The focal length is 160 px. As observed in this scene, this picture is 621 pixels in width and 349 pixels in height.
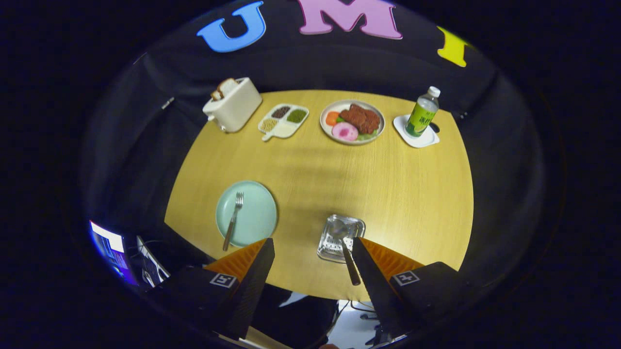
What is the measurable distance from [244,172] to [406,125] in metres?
0.526

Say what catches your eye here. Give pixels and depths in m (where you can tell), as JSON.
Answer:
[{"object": "wire cutlery holder", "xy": [340, 237]}, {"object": "divided snack tray", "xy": [284, 121], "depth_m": 0.503}, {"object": "pale green plate", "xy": [257, 218], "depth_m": 0.397}, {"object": "round wooden table", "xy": [388, 194], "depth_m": 0.367}, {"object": "spoon", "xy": [348, 259]}, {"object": "bottle", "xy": [423, 112], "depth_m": 0.284}]

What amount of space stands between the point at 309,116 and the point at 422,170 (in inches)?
16.37

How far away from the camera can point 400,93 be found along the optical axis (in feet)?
1.635

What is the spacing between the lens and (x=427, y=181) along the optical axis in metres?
0.356

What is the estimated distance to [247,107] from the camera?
52.8 centimetres

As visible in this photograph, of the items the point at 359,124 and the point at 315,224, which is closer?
the point at 315,224

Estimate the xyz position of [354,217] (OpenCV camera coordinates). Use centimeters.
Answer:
(9.6, 9.9, 36.1)

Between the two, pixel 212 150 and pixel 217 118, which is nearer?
pixel 217 118

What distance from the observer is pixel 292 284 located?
1.047ft

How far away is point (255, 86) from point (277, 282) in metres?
0.895

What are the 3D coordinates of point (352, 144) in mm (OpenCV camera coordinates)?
(111, -120, 438)

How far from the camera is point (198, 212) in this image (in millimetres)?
435

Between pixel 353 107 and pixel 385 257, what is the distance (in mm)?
503

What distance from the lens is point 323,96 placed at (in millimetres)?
550

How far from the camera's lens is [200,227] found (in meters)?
0.413

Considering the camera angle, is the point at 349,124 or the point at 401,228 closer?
the point at 401,228

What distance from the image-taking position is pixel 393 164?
0.394 meters
